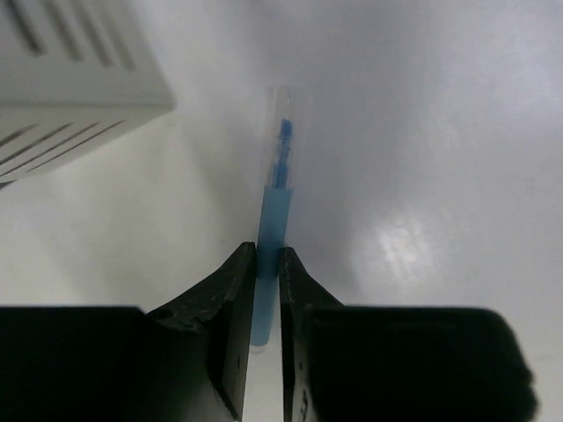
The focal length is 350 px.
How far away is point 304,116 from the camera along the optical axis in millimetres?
135

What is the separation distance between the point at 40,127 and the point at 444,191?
0.137 metres

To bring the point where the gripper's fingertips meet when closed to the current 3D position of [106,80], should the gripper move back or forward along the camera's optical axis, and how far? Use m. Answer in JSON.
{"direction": "back", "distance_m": 0.039}

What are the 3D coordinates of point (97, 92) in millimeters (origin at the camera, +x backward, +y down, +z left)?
(-104, -37, 56)

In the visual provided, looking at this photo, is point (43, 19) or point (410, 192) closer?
point (43, 19)

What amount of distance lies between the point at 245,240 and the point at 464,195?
92 mm

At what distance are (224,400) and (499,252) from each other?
4.71 inches

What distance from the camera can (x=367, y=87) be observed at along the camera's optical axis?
129 mm

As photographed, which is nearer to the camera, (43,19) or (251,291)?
(43,19)

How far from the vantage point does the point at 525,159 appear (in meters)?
0.127

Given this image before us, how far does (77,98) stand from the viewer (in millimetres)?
95

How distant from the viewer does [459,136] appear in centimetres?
12.9

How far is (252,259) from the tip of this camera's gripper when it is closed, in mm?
17

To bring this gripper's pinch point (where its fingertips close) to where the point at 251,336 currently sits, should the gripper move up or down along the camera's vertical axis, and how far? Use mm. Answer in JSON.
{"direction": "down", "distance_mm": 38}

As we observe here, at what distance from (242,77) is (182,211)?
0.208 ft

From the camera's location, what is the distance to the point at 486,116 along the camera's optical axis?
0.411 ft

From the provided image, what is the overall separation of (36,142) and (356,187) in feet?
0.364

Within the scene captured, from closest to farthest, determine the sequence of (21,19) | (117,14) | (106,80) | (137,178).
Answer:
(21,19) → (106,80) → (117,14) → (137,178)

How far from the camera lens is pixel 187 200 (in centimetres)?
15.4

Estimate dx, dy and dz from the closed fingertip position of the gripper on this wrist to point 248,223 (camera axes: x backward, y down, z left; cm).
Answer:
(-0.3, -1.2, 0.8)

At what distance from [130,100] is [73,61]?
0.075 feet

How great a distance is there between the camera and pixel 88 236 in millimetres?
167

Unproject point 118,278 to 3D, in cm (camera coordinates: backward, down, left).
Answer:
(-17.2, 3.2, 8.2)

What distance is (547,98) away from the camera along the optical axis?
0.395 feet

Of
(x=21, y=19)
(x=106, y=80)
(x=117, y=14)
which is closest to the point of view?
(x=21, y=19)

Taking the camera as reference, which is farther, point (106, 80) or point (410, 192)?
point (410, 192)

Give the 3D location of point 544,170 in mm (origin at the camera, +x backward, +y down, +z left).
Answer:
(-128, -16, -98)
